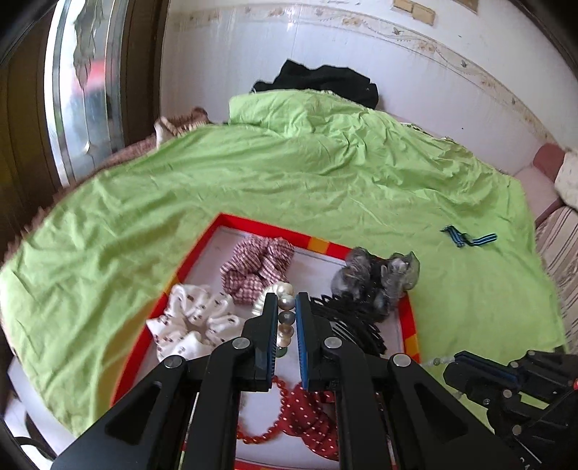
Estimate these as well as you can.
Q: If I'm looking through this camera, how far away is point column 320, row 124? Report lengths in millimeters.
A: 542 millimeters.
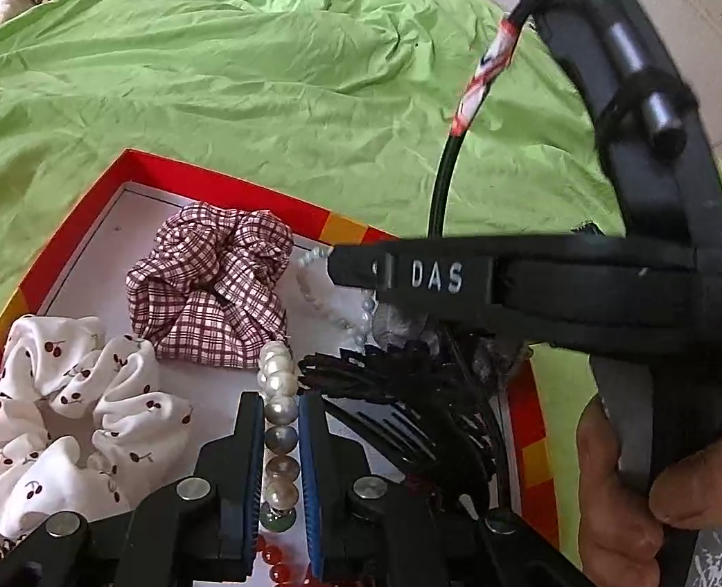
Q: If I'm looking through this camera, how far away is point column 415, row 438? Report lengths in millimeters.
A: 186 millimeters.
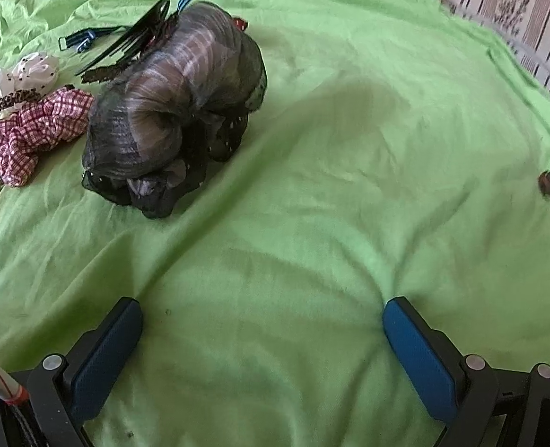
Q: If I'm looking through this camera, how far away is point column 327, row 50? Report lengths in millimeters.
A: 222 millimeters.
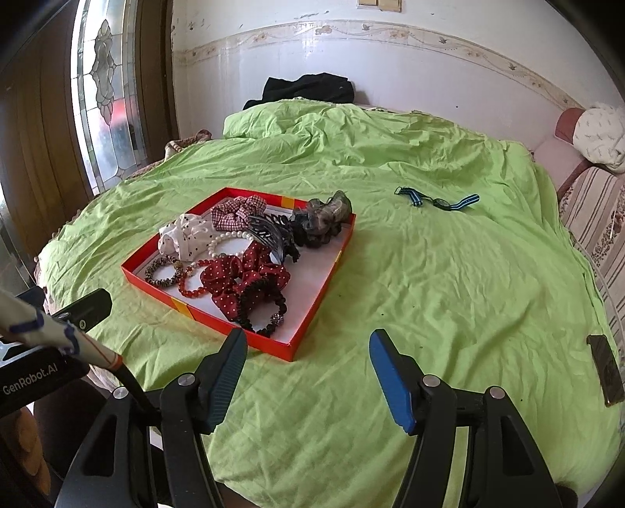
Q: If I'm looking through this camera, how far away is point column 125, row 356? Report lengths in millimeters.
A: 186 millimeters.
